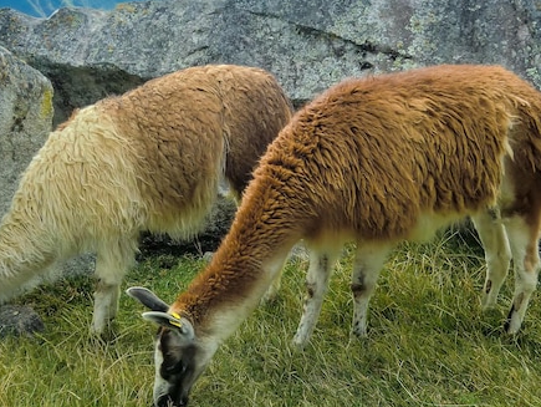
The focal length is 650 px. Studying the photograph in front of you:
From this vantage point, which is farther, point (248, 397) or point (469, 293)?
point (469, 293)

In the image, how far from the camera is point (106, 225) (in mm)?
5151

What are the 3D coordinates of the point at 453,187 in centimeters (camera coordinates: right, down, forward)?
(126, -11, 456)

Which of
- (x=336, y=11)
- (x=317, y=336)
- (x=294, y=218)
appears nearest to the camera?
(x=294, y=218)

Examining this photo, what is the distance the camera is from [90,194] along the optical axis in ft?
16.7

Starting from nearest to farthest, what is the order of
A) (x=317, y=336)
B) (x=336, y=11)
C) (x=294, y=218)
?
(x=294, y=218) < (x=317, y=336) < (x=336, y=11)

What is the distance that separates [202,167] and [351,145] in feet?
5.31

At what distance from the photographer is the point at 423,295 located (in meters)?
5.40

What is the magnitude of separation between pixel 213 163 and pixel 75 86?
3.05 m

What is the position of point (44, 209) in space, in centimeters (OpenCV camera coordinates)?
(-183, 5, 514)

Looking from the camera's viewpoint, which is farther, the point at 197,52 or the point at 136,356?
the point at 197,52

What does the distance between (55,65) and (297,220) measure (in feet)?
15.3

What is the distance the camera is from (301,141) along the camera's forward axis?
436cm

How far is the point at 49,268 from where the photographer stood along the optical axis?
17.7 ft

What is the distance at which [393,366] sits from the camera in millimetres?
4607

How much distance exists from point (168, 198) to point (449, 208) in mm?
2274

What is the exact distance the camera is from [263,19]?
290 inches

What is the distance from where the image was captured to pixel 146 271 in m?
6.87

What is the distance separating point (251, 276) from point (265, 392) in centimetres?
80

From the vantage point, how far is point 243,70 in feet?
19.4

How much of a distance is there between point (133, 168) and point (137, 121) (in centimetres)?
42

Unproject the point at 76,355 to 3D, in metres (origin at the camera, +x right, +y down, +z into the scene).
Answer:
(-1.50, 1.17, 4.97)
